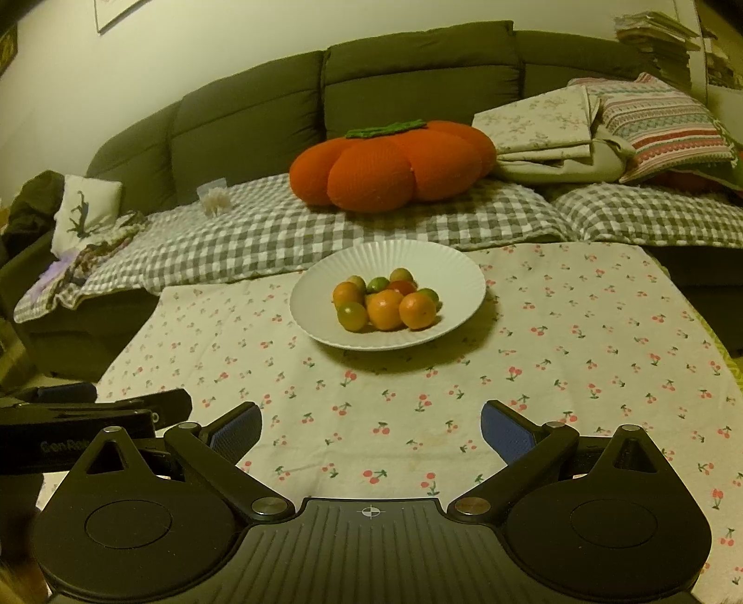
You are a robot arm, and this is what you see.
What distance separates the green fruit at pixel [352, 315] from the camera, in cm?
~34.3 cm

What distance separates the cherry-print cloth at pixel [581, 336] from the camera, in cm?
~30.6 cm

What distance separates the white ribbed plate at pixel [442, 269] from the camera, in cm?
~40.5 cm

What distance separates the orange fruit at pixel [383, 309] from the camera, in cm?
~33.9 cm

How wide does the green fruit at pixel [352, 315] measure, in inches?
~1.2 in

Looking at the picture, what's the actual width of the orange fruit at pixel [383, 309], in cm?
~3.2 cm

